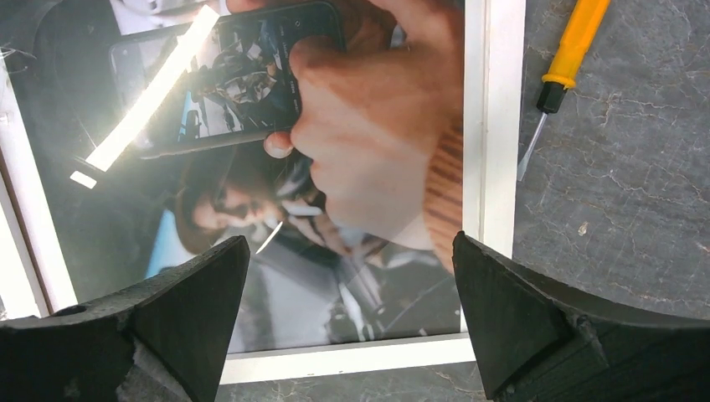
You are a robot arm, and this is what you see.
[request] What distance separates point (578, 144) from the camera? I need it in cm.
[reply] about 24.5 cm
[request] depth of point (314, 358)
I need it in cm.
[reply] about 26.2 cm
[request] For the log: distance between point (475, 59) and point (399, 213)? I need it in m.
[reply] about 0.107 m
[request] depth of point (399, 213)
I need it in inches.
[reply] about 9.7 in
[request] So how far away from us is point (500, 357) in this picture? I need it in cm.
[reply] about 10.2 cm
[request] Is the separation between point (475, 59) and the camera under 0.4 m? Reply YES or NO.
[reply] YES
